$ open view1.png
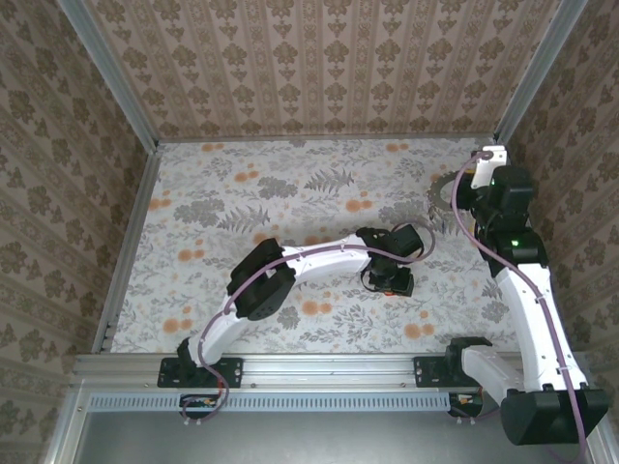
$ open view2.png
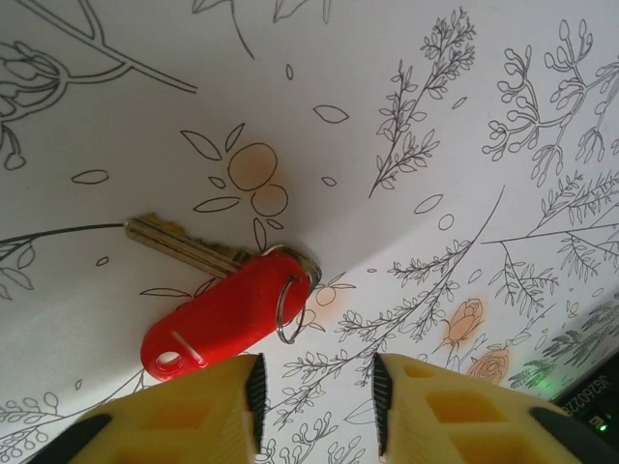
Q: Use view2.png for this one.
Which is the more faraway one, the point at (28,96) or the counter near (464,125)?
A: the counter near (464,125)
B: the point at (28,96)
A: A
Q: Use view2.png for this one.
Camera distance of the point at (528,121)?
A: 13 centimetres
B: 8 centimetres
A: A
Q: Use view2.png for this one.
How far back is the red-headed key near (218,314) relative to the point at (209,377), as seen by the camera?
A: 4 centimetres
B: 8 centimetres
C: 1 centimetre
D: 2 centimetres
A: D
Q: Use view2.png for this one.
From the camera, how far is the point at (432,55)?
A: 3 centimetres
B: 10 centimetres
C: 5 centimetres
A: B
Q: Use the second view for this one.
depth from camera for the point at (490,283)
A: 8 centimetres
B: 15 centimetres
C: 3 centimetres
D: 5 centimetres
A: B
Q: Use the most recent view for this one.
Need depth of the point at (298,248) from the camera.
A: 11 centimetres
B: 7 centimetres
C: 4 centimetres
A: A
